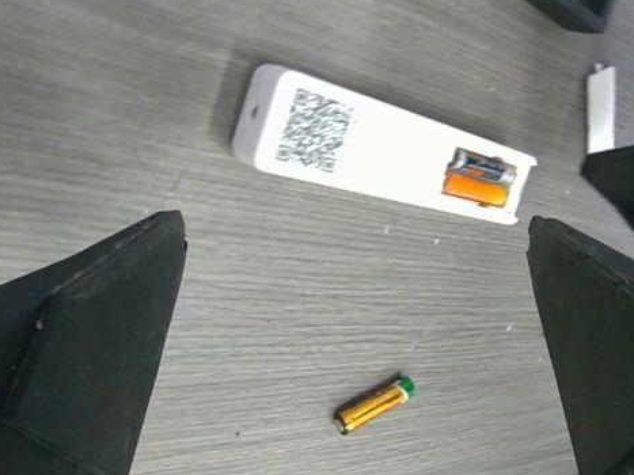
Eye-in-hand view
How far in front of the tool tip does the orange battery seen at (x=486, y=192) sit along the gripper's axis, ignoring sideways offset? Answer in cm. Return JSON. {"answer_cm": 8.0}
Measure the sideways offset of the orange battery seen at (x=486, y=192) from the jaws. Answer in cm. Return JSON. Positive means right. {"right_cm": 5.9}
